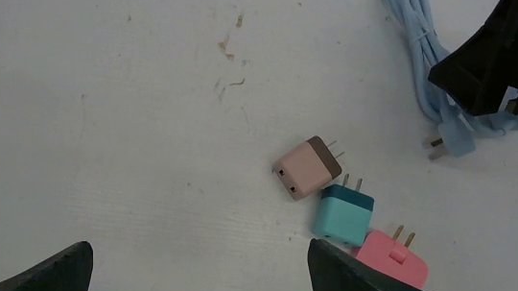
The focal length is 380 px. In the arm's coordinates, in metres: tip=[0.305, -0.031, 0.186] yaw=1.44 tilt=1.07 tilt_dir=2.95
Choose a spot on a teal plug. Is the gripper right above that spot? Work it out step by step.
Teal plug: at (344, 209)
Spot straight below the gripper: (187, 258)
Gap right in the picture ≈ 0.133 m
Gap up in the picture ≈ 0.041 m
Picture right, in the arm's axes = (cos(yaw), sin(yaw)) = (cos(1.44), sin(1.44)) = (0.130, 0.991)
Picture up, in the arm's axes = (-sin(yaw), cos(yaw)) = (-0.991, 0.130)
Move = gap right * picture right + gap up * picture up = 0.133 * (0.130, 0.991) + 0.041 * (-0.991, 0.130) = (-0.023, 0.137) m
Goal = tip + move = (0.305, -0.031) + (-0.023, 0.137) = (0.282, 0.106) m
Length of the move = sqrt((-0.023)^2 + 0.137^2) = 0.139 m
Lined up (within 0.02 m)? 0.139 >= 0.02, so no
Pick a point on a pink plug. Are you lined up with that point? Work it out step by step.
Pink plug: at (381, 253)
Spot straight below the gripper: (187, 258)
Gap right in the picture ≈ 0.168 m
Gap up in the picture ≈ 0.005 m
Picture right, in the arm's axes = (cos(yaw), sin(yaw)) = (cos(1.44), sin(1.44)) = (0.130, 0.991)
Picture up, in the arm's axes = (-sin(yaw), cos(yaw)) = (-0.991, 0.130)
Move = gap right * picture right + gap up * picture up = 0.168 * (0.130, 0.991) + 0.005 * (-0.991, 0.130) = (0.017, 0.167) m
Goal = tip + move = (0.305, -0.031) + (0.017, 0.167) = (0.322, 0.136) m
Length of the move = sqrt(0.017^2 + 0.167^2) = 0.168 m
Lined up (within 0.02 m)? 0.168 >= 0.02, so no
